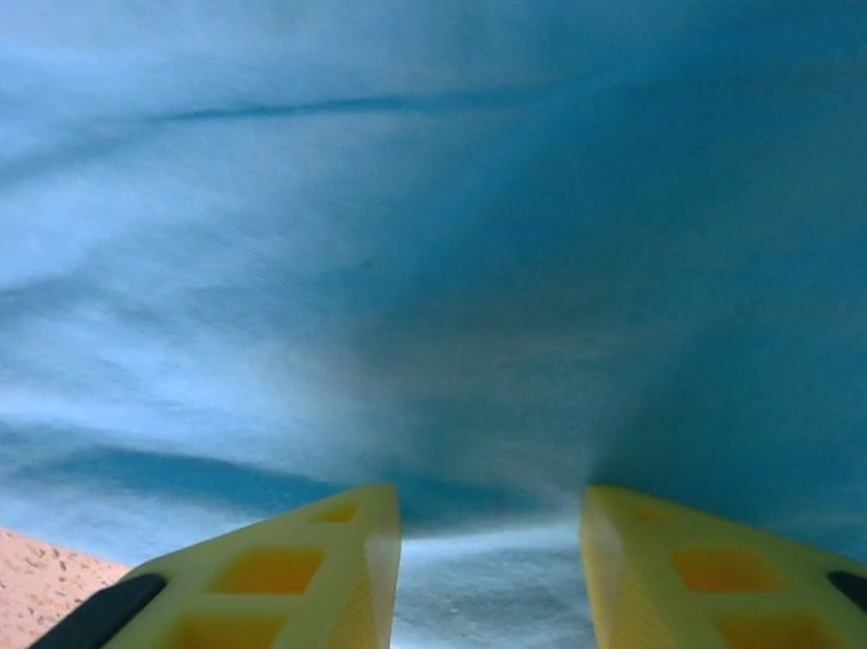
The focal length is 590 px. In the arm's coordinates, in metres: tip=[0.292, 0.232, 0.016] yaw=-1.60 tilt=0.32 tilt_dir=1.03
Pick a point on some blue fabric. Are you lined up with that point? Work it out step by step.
Blue fabric: at (488, 222)
Going straight down, the gripper lands at: (497, 498)
Offset right in the image ~ -0.001 m
Offset up in the image ~ 0.046 m
Image right, in the arm's axes = (cos(yaw), sin(yaw)) = (cos(-1.60), sin(-1.60)) = (-0.029, -1.000)
Image up, in the arm's axes = (-sin(yaw), cos(yaw)) = (1.000, -0.029)
Move = offset right * image right + offset up * image up = -0.001 * (-0.029, -1.000) + 0.046 * (1.000, -0.029) = (0.046, 0.000) m
Target = tip + move = (0.292, 0.232) + (0.046, 0.000) = (0.338, 0.232) m
Distance to move = sqrt(0.046**2 + 0.000**2) = 0.046 m
Lined up (within 0.02 m)? 0.046 >= 0.02, so no
